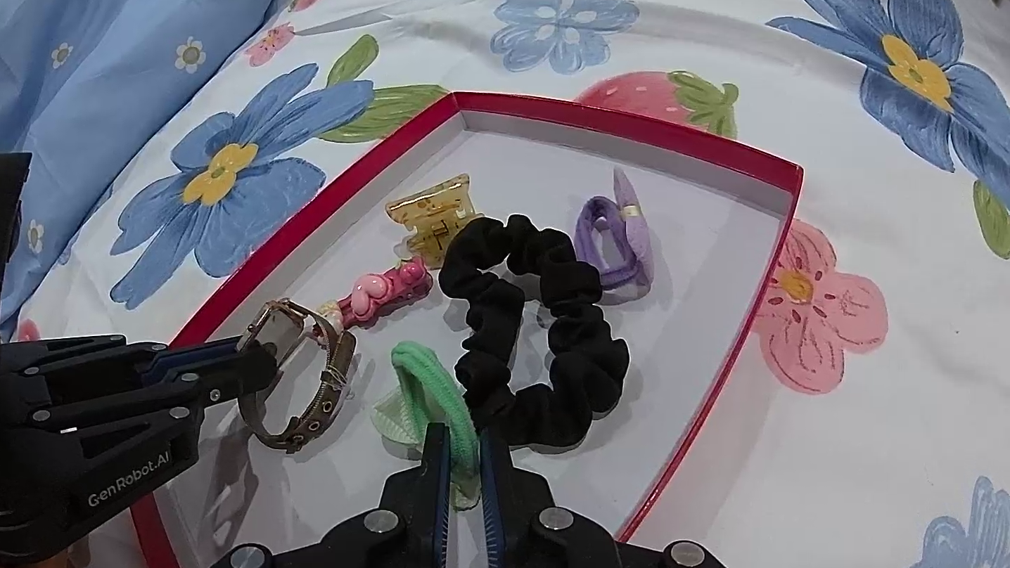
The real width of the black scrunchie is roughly 4.7 cm.
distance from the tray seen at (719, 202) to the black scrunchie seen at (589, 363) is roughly 10.8 cm
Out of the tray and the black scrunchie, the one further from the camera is the tray.
